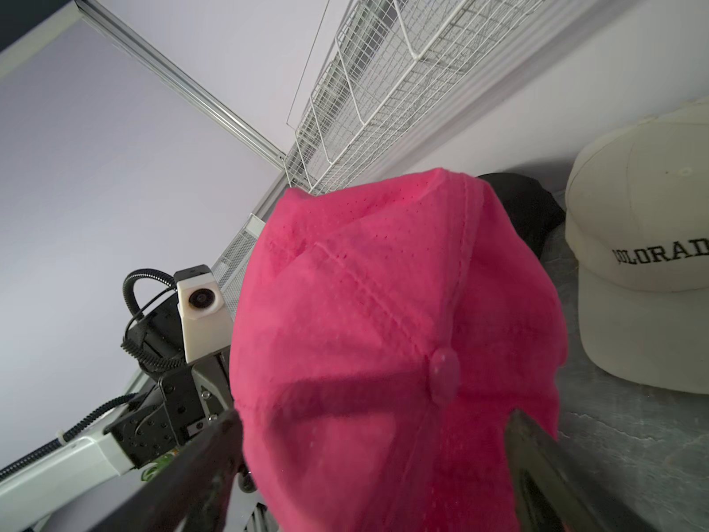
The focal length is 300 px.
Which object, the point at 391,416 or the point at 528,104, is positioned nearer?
the point at 391,416

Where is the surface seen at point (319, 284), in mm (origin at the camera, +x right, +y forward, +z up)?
(-12, 107, -6)

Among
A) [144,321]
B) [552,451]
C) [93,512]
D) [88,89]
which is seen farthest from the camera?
[88,89]

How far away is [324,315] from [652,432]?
302mm

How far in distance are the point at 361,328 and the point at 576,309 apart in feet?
1.157

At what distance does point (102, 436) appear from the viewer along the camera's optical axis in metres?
0.317

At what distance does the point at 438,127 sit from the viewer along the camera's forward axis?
51.3cm

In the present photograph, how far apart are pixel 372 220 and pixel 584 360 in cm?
31.8

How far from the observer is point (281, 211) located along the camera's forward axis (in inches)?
5.82

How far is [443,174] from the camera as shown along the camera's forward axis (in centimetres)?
11.5

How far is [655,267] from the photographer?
0.235 m

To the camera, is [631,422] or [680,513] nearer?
[680,513]

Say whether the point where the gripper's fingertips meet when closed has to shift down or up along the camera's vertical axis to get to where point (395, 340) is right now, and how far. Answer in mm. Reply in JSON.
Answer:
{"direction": "up", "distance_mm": 27}

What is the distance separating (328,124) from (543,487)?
63.9cm

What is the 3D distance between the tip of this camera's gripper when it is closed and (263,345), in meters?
0.045

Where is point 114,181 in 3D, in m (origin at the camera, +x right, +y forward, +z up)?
(-0.548, 0.709, 0.182)

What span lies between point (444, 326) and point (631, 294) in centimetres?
30.7

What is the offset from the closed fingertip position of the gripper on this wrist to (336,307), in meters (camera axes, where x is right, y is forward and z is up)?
(-0.011, 0.005, 0.035)

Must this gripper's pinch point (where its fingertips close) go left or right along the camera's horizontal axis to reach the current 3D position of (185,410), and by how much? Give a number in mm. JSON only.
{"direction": "left", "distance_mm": 155}

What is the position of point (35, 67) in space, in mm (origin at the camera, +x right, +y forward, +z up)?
(-696, 681, 405)

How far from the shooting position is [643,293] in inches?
10.45

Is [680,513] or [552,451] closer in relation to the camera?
[552,451]

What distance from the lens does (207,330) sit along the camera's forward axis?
273mm

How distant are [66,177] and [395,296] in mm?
883

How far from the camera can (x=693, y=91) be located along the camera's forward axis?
290 millimetres

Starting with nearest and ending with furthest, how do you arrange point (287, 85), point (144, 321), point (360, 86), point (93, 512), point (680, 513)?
point (680, 513), point (144, 321), point (360, 86), point (287, 85), point (93, 512)

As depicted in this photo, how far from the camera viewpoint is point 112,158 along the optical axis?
0.712 meters
